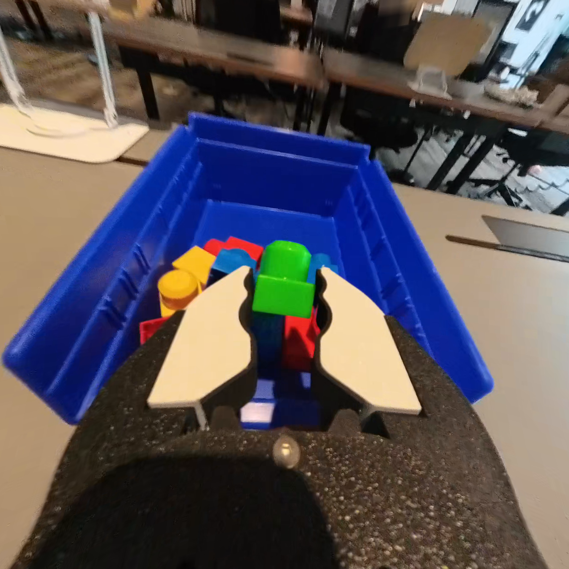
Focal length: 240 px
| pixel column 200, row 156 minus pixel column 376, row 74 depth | -105.4 centimetres |
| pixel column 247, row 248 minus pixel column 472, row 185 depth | -211.2 centimetres |
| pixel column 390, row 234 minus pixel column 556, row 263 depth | -22.0 centimetres |
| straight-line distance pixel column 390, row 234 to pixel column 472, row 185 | 292.0 centimetres |
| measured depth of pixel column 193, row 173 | 27.4 centimetres |
